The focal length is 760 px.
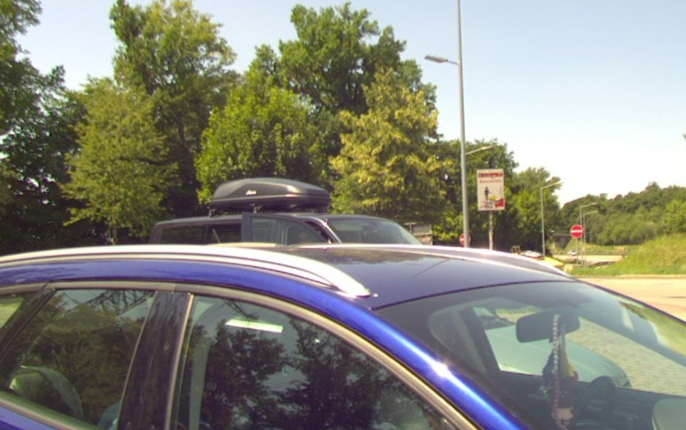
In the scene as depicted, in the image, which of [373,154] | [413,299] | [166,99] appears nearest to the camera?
[413,299]

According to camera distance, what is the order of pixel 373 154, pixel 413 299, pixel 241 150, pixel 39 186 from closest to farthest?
pixel 413 299 < pixel 373 154 < pixel 241 150 < pixel 39 186

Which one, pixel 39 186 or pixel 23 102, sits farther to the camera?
pixel 23 102

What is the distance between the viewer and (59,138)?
129 feet

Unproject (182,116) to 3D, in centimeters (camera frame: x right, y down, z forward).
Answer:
(-1058, -624, 5057)

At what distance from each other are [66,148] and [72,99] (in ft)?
30.5

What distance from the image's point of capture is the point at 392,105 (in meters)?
25.0

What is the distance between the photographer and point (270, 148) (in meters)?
39.5

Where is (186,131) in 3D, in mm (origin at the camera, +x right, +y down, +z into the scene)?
(-9333, -4835, 45875)

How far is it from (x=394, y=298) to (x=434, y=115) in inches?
873

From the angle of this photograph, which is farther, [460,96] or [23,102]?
[23,102]

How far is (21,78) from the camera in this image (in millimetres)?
37110

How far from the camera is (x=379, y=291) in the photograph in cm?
257

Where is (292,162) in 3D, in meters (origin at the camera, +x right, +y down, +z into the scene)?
(-2.30, -2.33, 35.13)

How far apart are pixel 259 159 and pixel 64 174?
35.0 ft

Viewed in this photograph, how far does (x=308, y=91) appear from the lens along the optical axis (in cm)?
7305

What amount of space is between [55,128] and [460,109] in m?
23.7

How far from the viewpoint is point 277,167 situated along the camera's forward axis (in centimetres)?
3487

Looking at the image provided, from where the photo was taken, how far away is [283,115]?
36716 millimetres

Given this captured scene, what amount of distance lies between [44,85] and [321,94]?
105 ft

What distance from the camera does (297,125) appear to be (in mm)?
36567

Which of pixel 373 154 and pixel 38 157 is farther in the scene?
pixel 38 157

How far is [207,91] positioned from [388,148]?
3205cm
